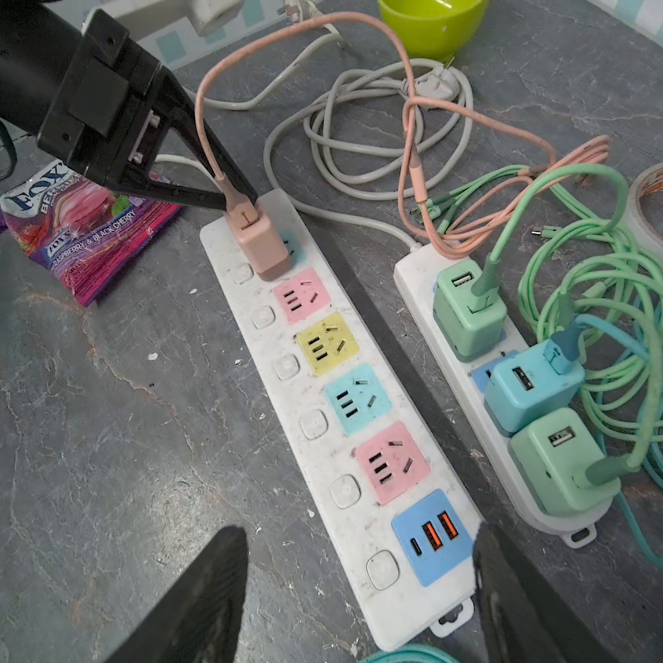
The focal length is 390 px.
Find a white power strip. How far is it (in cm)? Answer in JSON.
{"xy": [395, 507], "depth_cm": 21.9}
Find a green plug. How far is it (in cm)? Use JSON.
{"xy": [469, 307], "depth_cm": 21.0}
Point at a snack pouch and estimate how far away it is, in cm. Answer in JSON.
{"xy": [79, 229], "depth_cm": 33.2}
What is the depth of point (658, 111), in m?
0.356
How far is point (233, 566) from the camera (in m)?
0.081
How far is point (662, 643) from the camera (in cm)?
20.5
